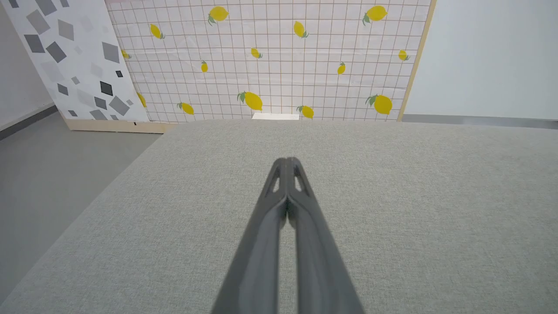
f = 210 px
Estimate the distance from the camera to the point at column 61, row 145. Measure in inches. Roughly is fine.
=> 45 in.
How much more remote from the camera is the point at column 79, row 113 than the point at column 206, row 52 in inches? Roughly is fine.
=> 11 in.
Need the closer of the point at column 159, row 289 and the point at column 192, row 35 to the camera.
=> The point at column 159, row 289.
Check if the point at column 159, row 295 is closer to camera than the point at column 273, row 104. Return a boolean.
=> True
